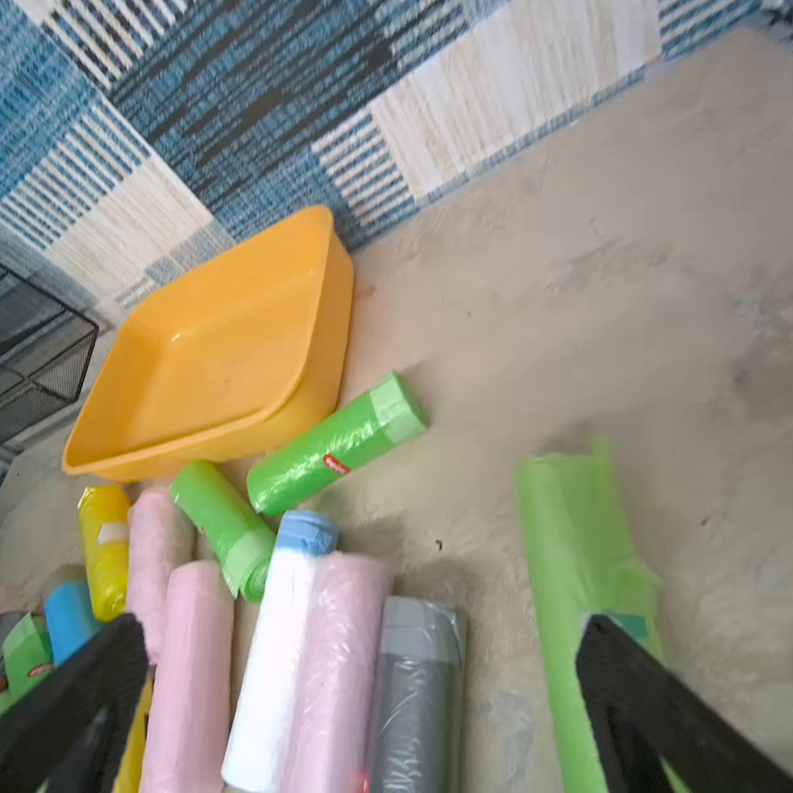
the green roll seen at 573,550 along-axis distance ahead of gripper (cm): 9.3
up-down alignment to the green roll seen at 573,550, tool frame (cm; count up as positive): -6.5
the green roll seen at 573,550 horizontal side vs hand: right
